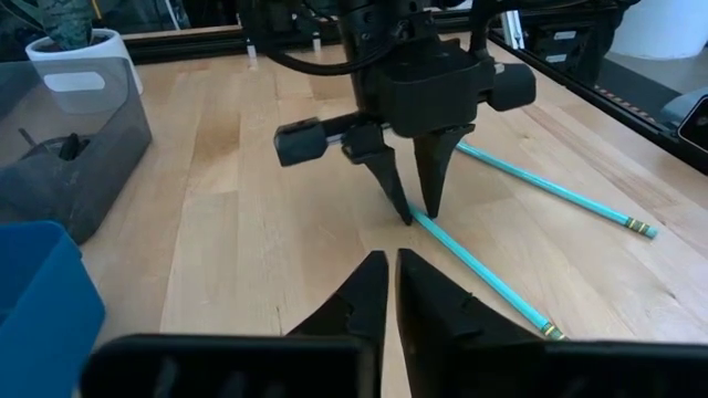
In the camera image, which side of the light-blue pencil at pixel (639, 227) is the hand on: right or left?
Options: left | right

left

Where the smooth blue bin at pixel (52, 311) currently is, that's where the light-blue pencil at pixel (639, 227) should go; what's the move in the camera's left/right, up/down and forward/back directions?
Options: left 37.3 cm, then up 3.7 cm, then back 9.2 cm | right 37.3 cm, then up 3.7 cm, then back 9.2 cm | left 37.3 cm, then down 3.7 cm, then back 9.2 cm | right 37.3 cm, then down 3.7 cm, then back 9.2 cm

left 37.3 cm, then down 3.7 cm, then back 9.2 cm

